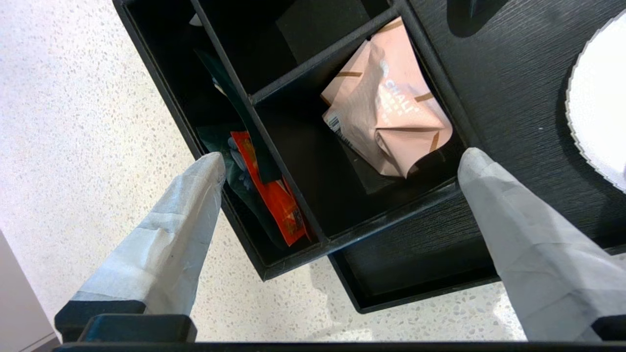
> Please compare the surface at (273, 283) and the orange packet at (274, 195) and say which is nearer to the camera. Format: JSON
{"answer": "orange packet at (274, 195)"}
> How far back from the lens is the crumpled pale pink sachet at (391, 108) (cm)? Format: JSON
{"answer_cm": 14.4}
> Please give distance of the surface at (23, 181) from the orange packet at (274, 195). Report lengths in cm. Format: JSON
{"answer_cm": 48.4}
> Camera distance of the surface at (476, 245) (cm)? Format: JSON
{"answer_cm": 20.1}
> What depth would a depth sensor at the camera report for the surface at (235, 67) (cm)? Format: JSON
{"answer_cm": 15.3}
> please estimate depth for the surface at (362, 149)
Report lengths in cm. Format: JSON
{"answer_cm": 18.1}
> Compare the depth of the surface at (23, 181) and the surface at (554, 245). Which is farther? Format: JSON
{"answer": "surface at (23, 181)"}
